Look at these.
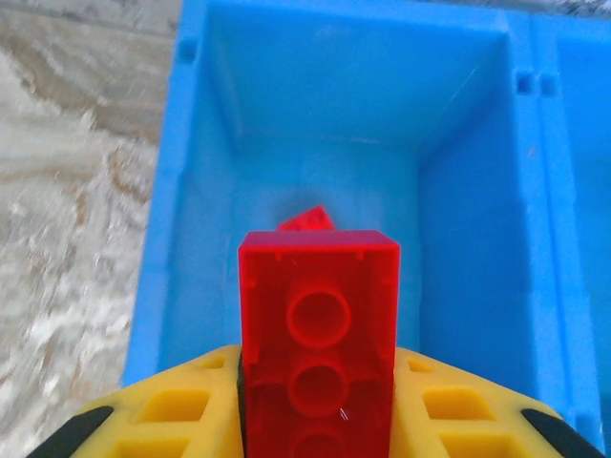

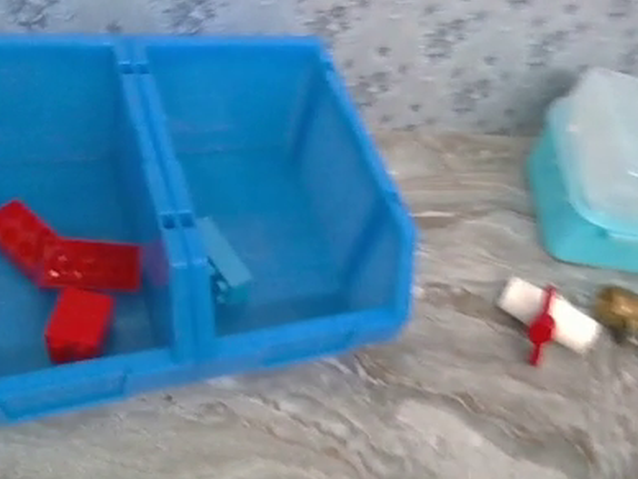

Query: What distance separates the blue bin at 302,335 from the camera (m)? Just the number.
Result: 0.428
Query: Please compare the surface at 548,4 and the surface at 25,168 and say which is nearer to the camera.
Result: surface at 25,168
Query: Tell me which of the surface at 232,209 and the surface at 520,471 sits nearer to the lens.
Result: surface at 520,471
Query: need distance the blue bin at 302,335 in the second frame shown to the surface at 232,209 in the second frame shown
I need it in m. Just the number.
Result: 0.160
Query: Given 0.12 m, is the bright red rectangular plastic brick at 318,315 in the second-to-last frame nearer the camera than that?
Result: Yes
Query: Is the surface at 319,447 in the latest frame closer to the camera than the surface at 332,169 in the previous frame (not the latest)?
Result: No
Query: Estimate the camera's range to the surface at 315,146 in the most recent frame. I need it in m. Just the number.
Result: 0.546
